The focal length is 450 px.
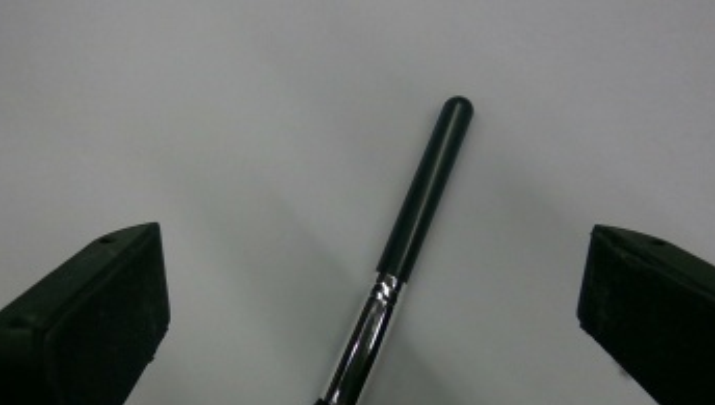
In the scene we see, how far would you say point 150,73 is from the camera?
18.1cm

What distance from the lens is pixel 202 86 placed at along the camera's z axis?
179 millimetres

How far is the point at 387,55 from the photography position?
184 millimetres

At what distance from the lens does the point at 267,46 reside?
184 mm

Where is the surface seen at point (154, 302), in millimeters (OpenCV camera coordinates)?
(-39, 19, 85)

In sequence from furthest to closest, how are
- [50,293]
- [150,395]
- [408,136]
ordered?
[408,136] > [150,395] > [50,293]

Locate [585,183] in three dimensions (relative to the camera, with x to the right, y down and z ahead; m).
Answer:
(0.084, -0.007, 0.172)

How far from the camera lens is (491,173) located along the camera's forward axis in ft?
0.56

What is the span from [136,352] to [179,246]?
90 mm

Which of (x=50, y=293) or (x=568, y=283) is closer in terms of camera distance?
(x=50, y=293)

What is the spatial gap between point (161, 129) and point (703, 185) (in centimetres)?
20.6

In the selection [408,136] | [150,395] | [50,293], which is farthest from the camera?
[408,136]

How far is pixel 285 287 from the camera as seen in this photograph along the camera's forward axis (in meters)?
0.16

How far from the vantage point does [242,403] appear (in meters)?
0.15

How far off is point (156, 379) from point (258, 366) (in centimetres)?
3.6

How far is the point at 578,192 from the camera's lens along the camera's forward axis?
171 millimetres

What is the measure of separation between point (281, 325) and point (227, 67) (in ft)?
0.34

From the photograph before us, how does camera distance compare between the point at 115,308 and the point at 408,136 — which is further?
the point at 408,136

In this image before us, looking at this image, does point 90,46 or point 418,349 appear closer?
point 418,349

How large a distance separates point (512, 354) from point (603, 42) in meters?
0.13

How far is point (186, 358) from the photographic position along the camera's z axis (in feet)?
0.50

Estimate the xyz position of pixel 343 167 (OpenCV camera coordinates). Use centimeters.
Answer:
(-0.5, -1.3, 17.2)
